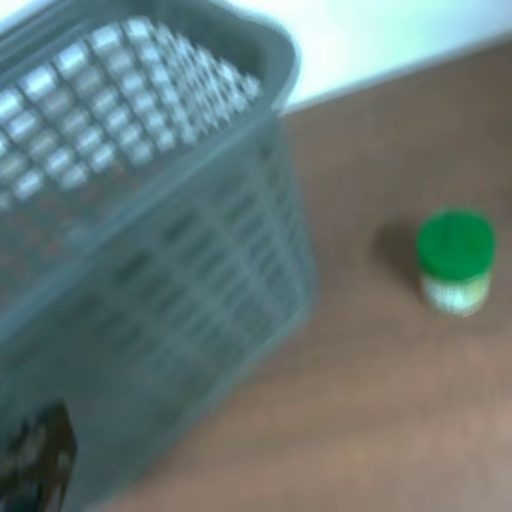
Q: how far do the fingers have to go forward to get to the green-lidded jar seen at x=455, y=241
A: About 11.7 inches
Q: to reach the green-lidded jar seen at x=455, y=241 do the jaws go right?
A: Yep
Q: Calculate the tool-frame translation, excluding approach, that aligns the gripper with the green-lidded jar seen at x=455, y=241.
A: 4.6 inches to the right, 3.3 inches down
